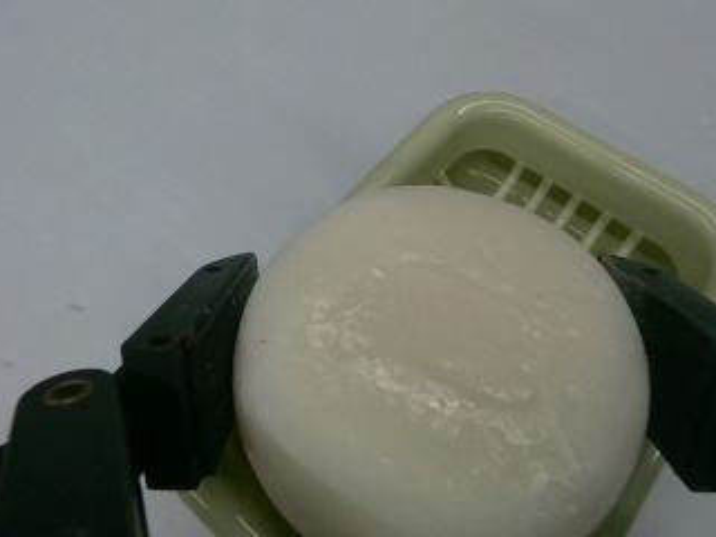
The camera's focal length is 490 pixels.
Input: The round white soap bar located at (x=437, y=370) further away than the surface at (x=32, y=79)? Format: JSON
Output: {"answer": false}
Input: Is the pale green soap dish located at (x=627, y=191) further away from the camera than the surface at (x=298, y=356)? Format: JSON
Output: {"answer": true}
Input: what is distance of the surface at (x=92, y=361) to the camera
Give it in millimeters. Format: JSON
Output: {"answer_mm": 139}
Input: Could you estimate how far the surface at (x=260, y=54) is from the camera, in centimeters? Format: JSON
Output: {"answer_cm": 18.5}
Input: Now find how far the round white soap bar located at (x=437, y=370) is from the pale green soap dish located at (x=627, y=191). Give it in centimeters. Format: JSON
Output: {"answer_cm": 8.3}
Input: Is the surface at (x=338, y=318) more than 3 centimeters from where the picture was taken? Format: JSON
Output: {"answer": true}
